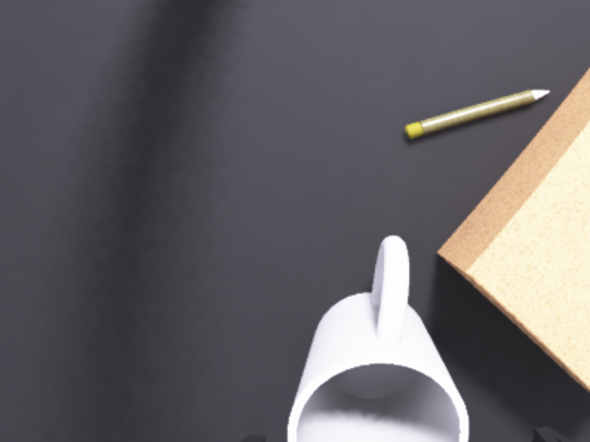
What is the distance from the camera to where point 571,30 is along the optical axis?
9.05 inches

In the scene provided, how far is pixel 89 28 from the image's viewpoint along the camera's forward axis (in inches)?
10.60

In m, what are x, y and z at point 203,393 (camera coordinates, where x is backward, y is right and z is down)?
(-0.271, -0.058, 0.106)

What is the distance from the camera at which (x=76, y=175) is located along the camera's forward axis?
275mm

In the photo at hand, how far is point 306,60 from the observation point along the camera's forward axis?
0.828ft

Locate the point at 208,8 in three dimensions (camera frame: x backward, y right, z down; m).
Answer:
(-0.258, -0.054, -0.127)

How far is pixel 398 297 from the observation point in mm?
164

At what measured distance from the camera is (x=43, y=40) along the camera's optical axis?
0.901 ft

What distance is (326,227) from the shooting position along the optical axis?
0.26 meters

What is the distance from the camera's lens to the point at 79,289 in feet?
0.91

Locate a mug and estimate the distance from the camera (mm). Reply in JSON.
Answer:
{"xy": [377, 407], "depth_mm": 241}

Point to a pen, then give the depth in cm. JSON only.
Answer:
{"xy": [473, 113], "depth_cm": 23.4}
